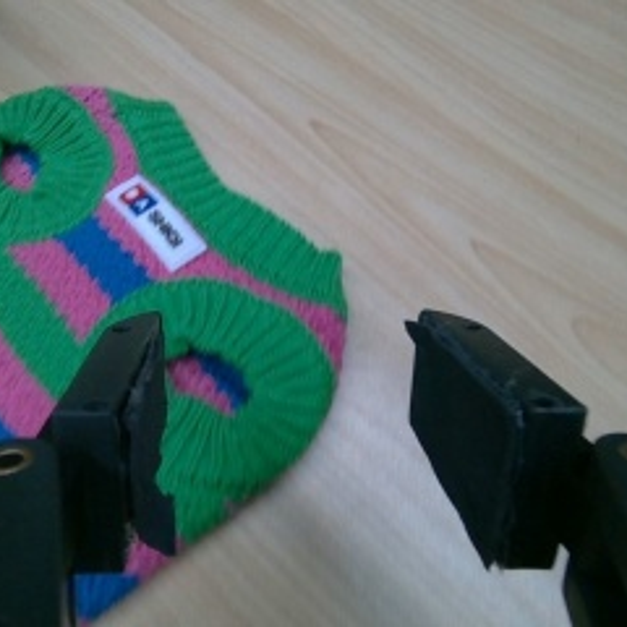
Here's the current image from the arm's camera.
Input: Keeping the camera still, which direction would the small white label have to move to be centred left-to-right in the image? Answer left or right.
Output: right
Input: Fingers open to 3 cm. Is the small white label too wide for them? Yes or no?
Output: No
